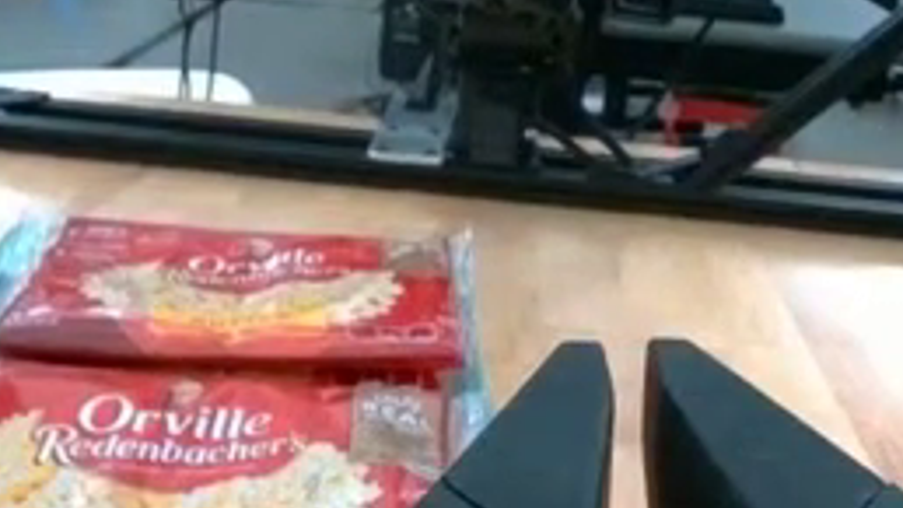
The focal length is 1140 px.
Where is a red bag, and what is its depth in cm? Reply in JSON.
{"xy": [141, 292], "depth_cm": 40.4}
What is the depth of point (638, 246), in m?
0.70
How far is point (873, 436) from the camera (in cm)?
50.2
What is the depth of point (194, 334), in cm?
37.9
